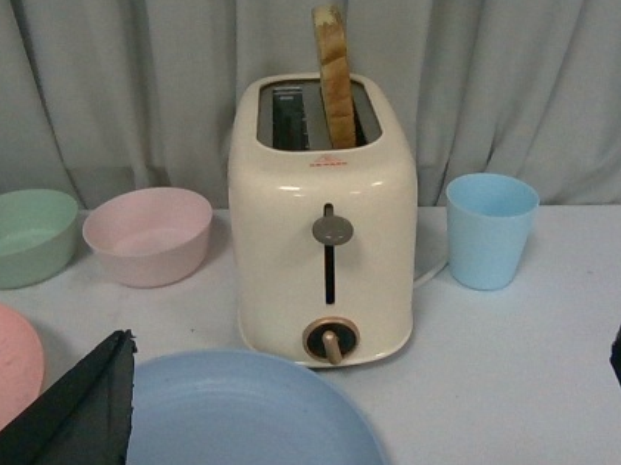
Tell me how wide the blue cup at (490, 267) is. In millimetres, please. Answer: 64 millimetres.
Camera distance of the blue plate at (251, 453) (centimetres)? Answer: 37.2 centimetres.
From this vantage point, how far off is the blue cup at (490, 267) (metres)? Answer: 0.493 metres.
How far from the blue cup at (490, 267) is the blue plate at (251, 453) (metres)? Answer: 0.248 metres.
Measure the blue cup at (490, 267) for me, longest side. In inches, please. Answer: 4.0 inches.
